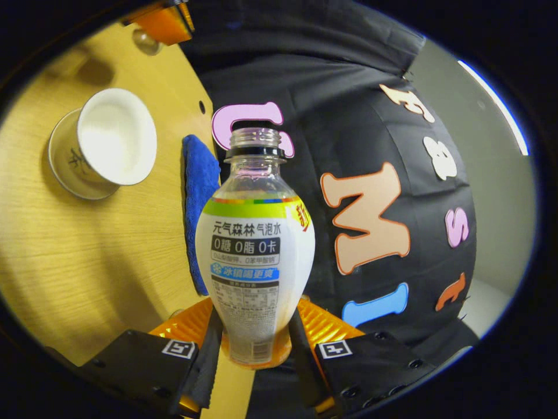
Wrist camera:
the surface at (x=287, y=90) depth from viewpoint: 691 millimetres
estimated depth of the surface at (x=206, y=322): 88 millimetres
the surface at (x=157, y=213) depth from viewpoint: 209 millimetres
